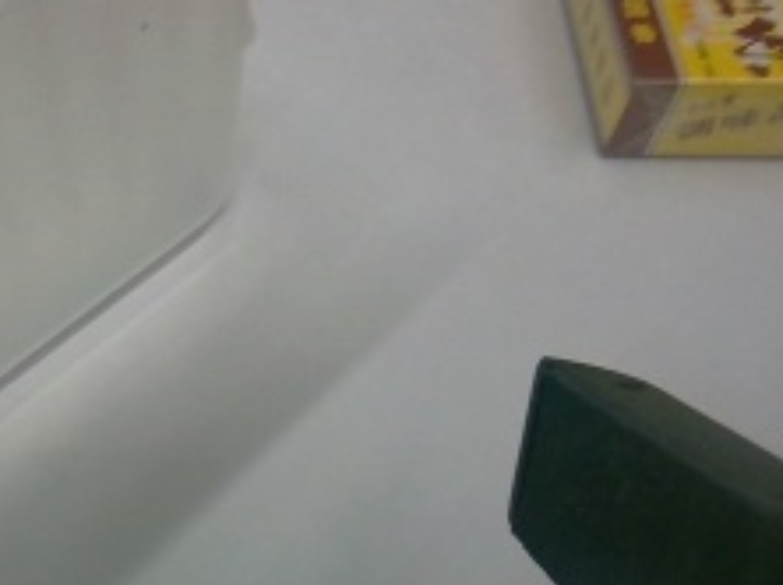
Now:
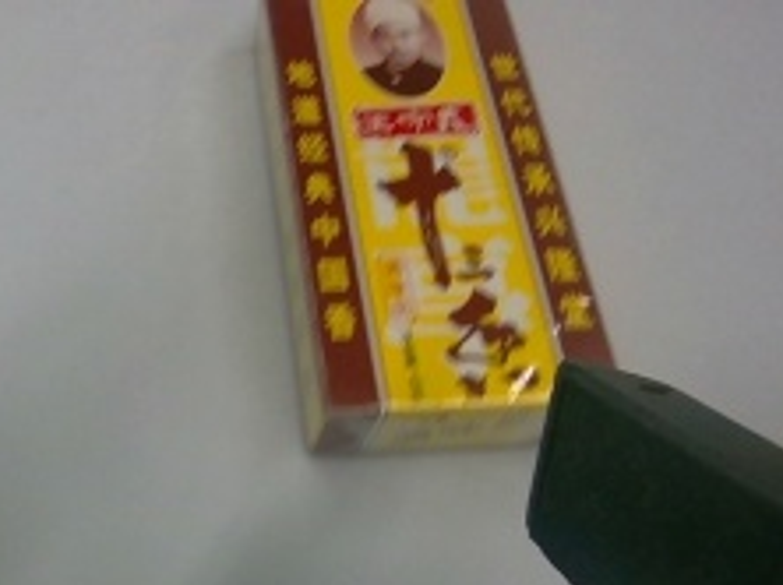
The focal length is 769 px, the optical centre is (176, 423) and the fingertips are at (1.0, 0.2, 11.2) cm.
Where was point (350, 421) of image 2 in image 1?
[652, 92]
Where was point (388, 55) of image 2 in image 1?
out of view
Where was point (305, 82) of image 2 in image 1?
out of view
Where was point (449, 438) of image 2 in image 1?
[729, 136]
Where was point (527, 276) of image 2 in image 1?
out of view
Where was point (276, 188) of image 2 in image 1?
out of view
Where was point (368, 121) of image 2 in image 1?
out of view
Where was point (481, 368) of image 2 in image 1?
[764, 60]
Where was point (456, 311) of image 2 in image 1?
[741, 29]
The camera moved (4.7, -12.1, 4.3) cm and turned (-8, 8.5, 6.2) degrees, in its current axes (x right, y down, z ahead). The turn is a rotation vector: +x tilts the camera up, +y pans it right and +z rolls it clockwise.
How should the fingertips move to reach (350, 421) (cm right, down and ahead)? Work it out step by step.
Same point in image 1: (652, 92)
Lens distortion: small
Without the rotation = (652, 92) rotated by (8, -8.5, -6.2) degrees = (492, -58)
Parallax in y = -58 - 421 = -479 px
Pixels from centre = -58 - 423 = -481 px
Depth = (focal length · move down - pixels from centre · move ahead) / parallax = (769 · (-12.1) - (-481) · 4.3) / (-479) = (-9304.9 - (-2068.3)) / (-479) = -7236.6 / (-479) = 15.1 cm
Right of the camera = (x - centre x) · depth / focal length = (350 - 176) · 15.1 / 769 = 3.4 cm
Down from the camera = (y - centre y) · depth / focal length = (421 - 423) · 15.1 / 769 = 0.0 cm
Offset = (right, down, depth) - fingertips = (3.4, 0.0, 15.1) - (1.0, 0.2, 11.2) = (2.4, -0.2, 3.9) cm
Would closing now pinch that exact spot? no
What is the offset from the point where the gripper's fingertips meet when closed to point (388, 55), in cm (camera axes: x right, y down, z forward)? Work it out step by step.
Same point in image 1: out of view, so can't triangulate
Estimated depth ≈ 18.0 cm
Right of the camera = (x - centre x) · depth / focal length = (388 - 176) · 18.0 / 769 = 5.0 cm
Down from the camera = (y - centre y) · depth / focal length = (55 - 423) · 18.0 / 769 = -8.6 cm
Offset = (right, down, depth) - fingertips = (5.0, -8.6, 18.0) - (1.0, 0.2, 11.2) = (4.0, -8.8, 6.8) cm
Would closing now pinch that exact spot? no
